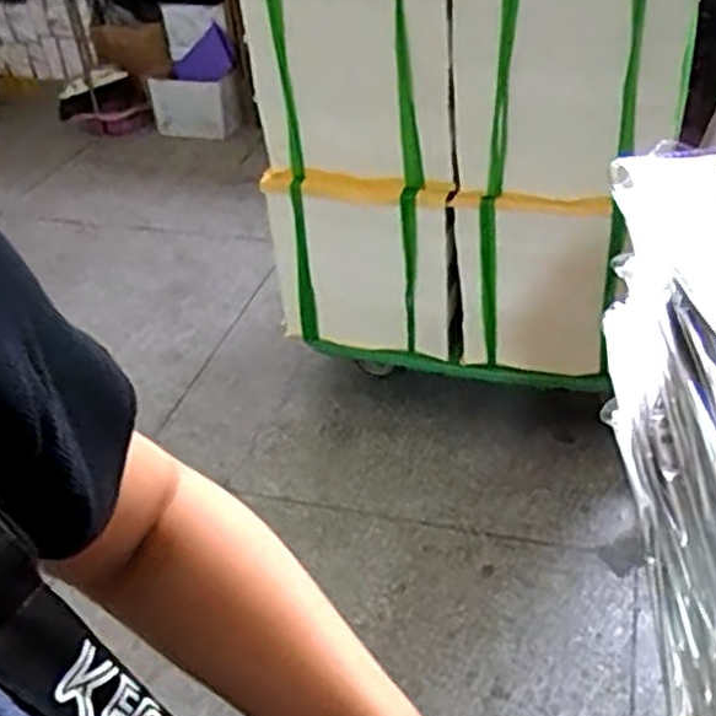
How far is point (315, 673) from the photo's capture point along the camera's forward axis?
0.40 metres

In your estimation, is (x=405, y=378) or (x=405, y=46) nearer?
(x=405, y=46)

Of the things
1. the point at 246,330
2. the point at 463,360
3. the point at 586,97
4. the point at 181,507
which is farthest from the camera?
the point at 246,330

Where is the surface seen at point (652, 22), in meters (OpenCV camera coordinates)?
(0.451, -0.513, 1.191)

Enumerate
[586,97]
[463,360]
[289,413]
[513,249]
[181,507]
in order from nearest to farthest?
[181,507] → [586,97] → [513,249] → [463,360] → [289,413]

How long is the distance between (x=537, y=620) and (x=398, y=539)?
0.30 metres

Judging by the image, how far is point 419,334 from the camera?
166.6 centimetres

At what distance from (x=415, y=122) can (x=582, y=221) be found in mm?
344

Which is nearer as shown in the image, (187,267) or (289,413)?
(289,413)

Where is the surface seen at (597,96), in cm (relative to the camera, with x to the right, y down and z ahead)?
(39.1, -42.7, 128.0)

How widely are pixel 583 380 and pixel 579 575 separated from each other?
380mm

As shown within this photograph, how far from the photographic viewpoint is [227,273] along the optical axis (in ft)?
7.36

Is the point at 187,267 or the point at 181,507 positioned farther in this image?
the point at 187,267

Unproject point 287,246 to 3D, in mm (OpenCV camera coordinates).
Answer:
(-143, -230, 1659)

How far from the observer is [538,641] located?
1367 millimetres

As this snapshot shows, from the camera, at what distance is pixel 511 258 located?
150.0 centimetres

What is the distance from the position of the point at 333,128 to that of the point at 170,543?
1189 millimetres

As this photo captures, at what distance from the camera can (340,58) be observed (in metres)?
1.41

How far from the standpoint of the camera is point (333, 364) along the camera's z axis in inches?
78.19

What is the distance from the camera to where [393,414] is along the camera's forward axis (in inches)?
72.28

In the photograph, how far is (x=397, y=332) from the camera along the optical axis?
169.2cm

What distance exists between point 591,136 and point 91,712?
125.2 cm

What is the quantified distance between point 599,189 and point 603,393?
0.46m
